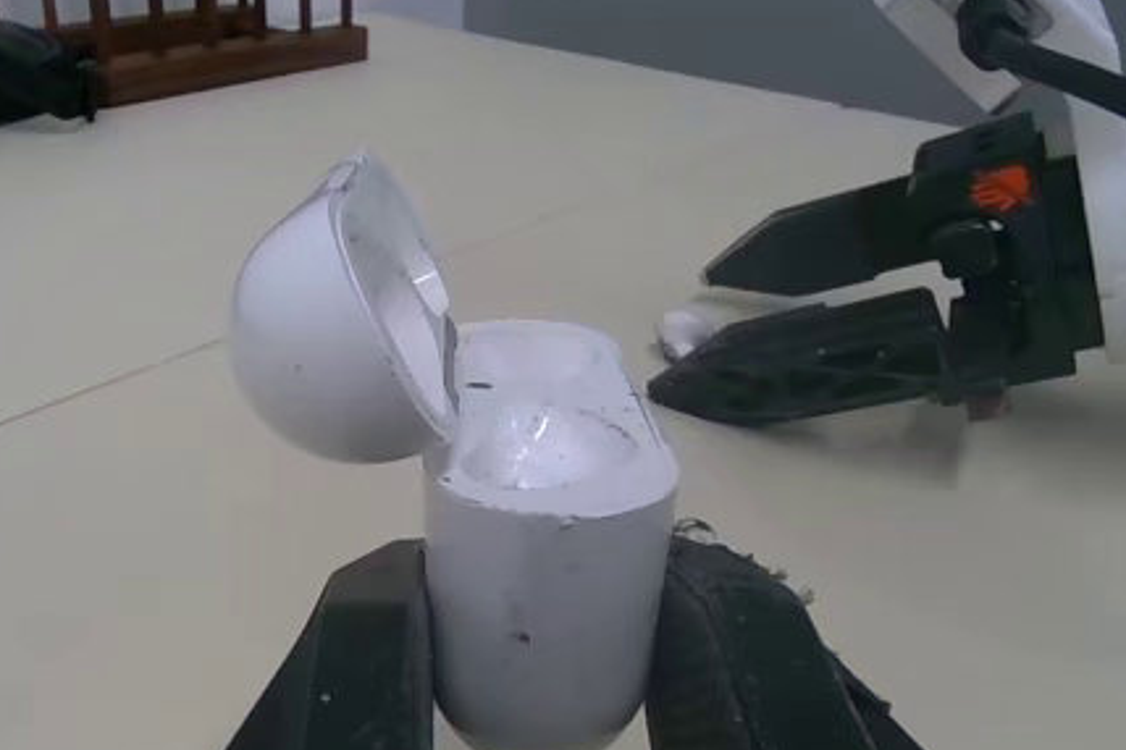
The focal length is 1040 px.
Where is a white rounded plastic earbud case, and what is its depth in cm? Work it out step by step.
Pixel: (549, 465)
Edge pixels: (318, 191), (637, 703)
Apparent size = sqrt((637 - 318)**2 + (703 - 191)**2) = 603 px
Physical size ~ 4.8 cm
Depth = focal length * physical size / apparent size = 1040 * 4.8 / 603 = 8.3 cm
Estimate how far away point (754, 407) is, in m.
0.259
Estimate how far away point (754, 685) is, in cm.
6.9
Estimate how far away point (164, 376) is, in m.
0.284
